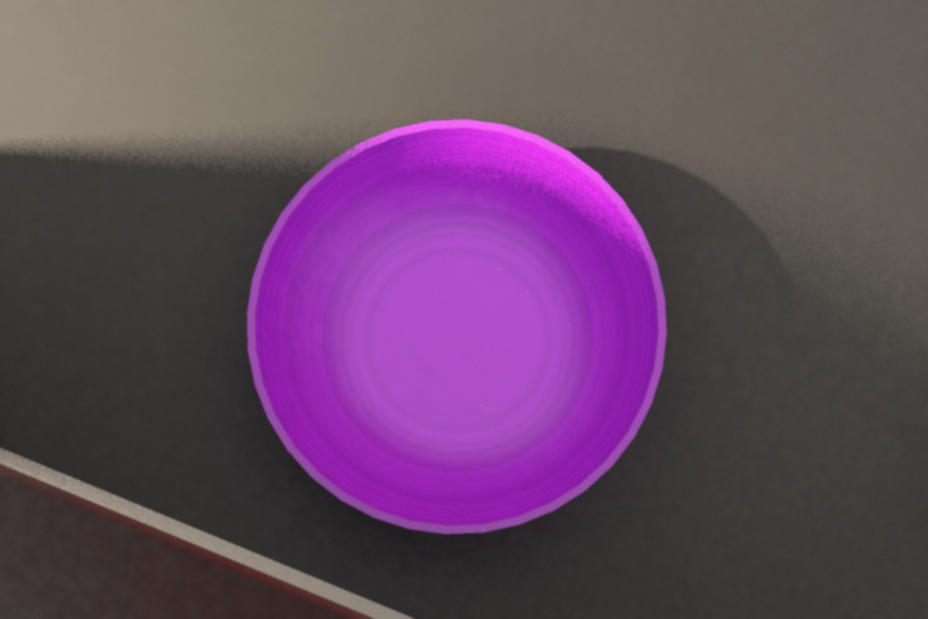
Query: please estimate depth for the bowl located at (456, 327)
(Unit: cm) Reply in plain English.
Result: Somewhere near 93.8 centimetres.
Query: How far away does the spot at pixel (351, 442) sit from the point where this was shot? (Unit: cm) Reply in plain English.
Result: About 91.9 centimetres.
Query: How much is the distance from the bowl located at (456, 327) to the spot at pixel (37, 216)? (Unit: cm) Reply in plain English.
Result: Approximately 17.8 centimetres.
